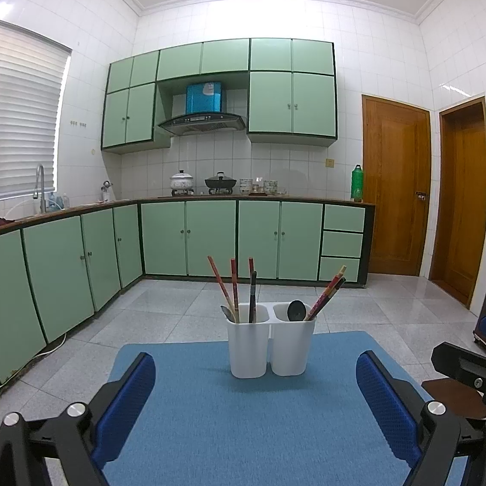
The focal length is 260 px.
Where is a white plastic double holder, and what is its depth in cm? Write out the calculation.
Pixel: (290, 337)
Edges: (228, 342), (311, 336)
Size in the image = sqrt((311 - 228)**2 + (342 - 336)**2) = 83 px
Physical size ~ 13.8 cm
Distance = focal length * physical size / size in the image = 260 * 13.8 / 83 = 43.2 cm
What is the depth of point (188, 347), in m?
0.536
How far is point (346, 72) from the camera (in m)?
2.026
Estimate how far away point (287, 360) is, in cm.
44.4
